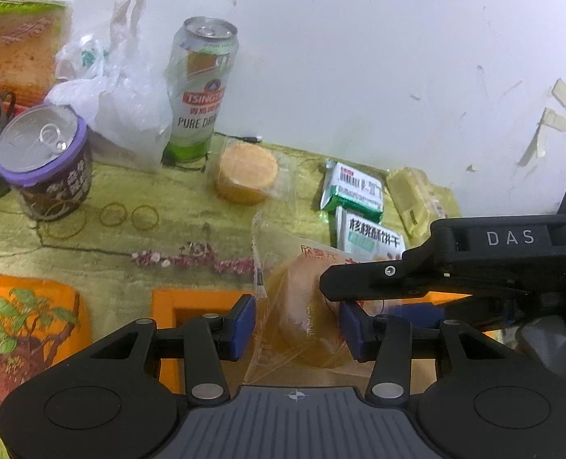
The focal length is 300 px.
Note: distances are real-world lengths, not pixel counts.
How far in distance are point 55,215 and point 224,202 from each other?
7.49 inches

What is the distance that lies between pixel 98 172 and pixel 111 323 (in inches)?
6.86

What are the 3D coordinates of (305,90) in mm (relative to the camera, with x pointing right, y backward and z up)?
(25, -343, 168)

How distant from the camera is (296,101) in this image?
0.36 m

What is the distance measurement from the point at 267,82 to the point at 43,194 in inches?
10.60

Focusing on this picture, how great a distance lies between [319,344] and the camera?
0.14 m

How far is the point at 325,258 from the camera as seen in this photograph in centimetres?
15.4

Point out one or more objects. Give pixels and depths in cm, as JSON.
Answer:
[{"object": "plastic bag", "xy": [113, 101], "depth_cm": 21.8}, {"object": "purple-lidded tin", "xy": [44, 163], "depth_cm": 19.9}, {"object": "green beer can", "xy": [199, 90], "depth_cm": 26.3}]

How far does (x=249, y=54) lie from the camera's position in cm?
29.4

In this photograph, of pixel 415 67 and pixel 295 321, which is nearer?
pixel 295 321

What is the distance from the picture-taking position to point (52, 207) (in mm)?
235

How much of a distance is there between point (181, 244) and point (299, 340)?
197mm

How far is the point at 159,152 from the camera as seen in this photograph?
294 millimetres

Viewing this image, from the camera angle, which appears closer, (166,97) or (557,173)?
(166,97)

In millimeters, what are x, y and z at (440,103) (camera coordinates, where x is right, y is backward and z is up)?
(218, -362, 178)

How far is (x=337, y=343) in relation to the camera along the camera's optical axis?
0.14 metres

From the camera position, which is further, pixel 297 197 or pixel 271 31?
pixel 297 197

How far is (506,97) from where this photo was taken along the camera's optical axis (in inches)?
13.42
